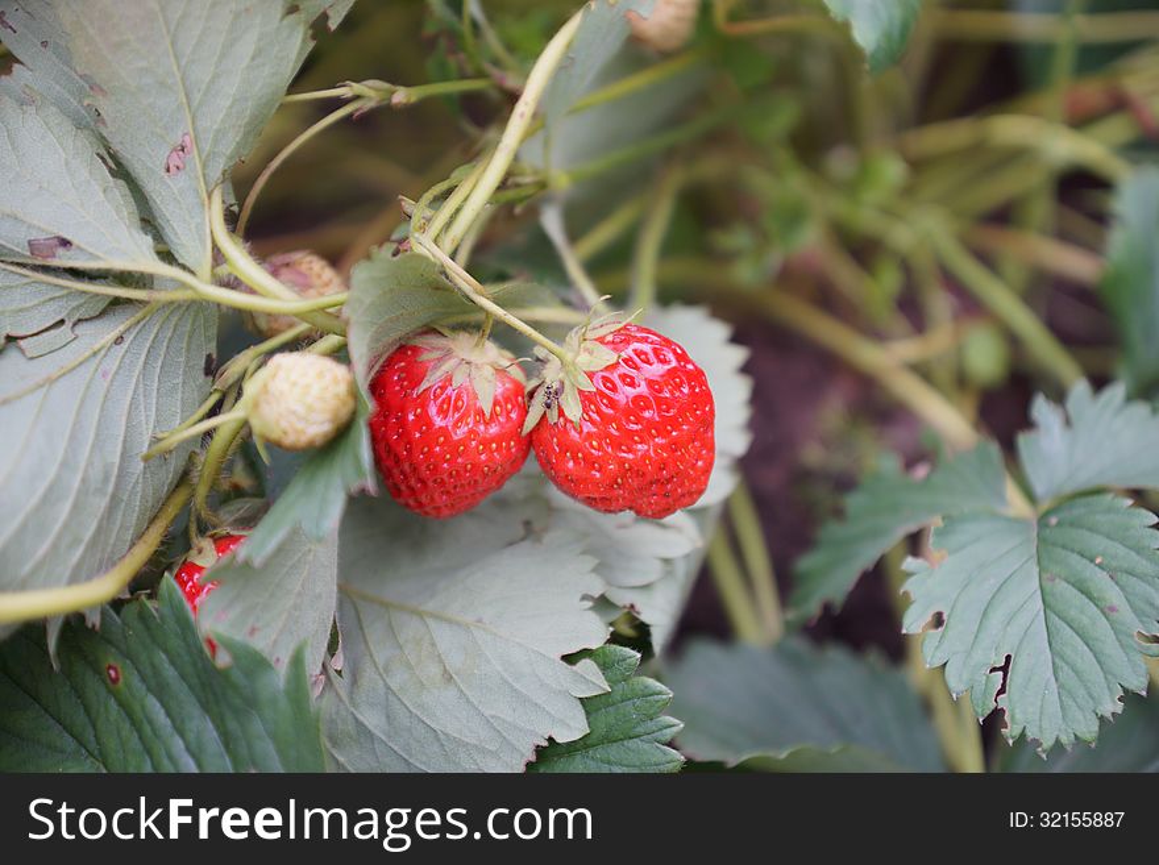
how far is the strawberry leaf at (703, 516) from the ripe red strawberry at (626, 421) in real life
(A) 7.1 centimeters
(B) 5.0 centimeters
A
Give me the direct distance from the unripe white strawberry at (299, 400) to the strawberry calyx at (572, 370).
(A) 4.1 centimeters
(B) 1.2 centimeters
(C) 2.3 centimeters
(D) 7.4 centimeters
A
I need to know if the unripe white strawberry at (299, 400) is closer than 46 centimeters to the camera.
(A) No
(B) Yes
B
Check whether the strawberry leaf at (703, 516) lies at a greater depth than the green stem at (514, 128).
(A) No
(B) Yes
B
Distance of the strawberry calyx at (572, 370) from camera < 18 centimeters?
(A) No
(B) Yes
A
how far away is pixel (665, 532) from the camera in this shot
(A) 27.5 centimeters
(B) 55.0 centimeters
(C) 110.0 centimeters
A
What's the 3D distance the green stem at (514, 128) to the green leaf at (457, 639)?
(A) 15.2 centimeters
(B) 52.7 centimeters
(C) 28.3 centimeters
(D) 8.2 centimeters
D
